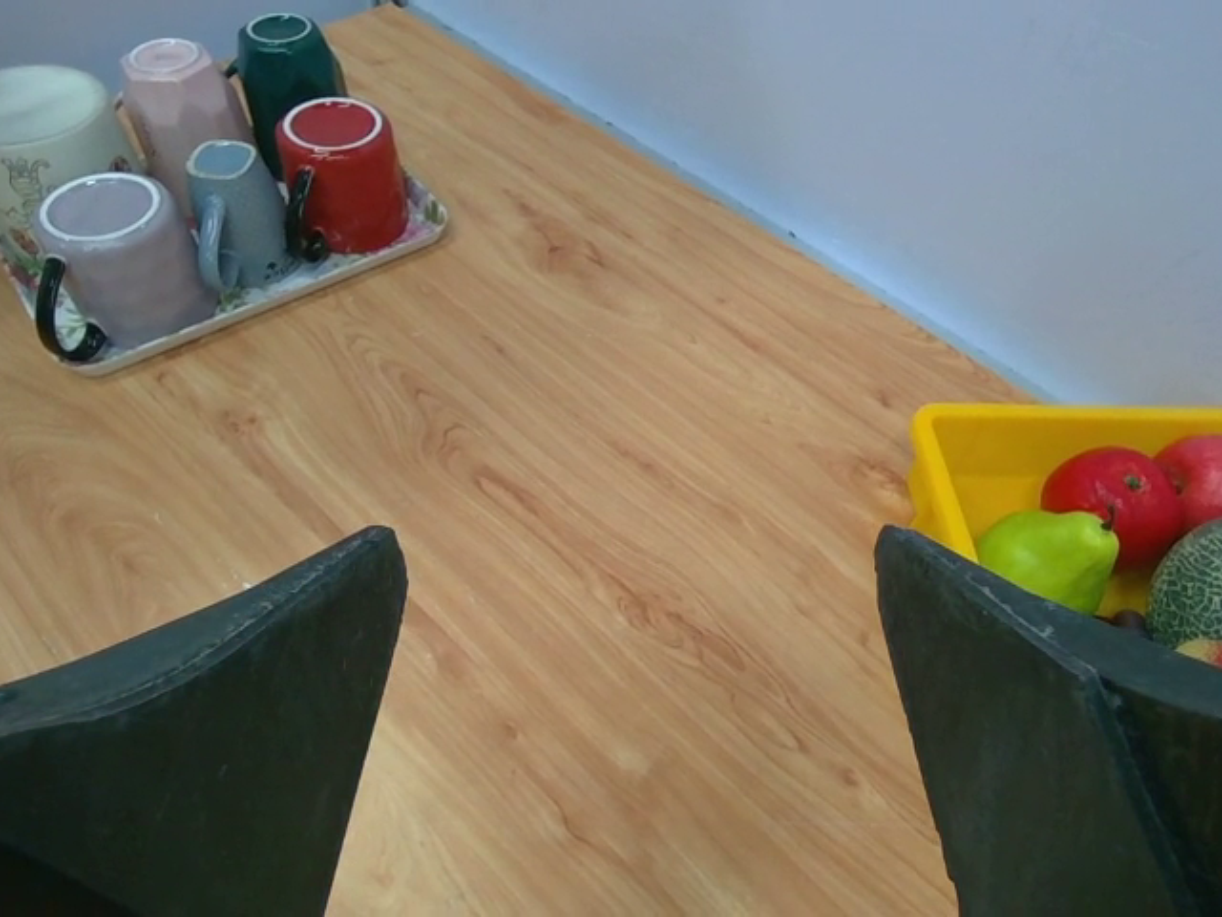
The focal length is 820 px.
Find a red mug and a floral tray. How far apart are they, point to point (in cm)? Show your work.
Red mug: pixel (338, 151), depth: about 58.2 cm
Floral tray: pixel (243, 304), depth: about 59.4 cm
Offset in the image plane: about 13.0 cm
Depth offset = 59.4 - 58.2 = 1.2 cm
Straight-line distance = sqrt(offset in the image plane^2 + depth offset^2) = sqrt(13.0^2 + 1.2^2) = 13.1 cm
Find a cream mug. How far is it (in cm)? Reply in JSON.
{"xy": [29, 132], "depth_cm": 52.4}
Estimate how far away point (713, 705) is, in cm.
45.4
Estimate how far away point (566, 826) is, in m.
0.410
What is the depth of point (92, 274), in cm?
51.4
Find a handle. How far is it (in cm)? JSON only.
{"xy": [92, 344], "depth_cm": 54.9}
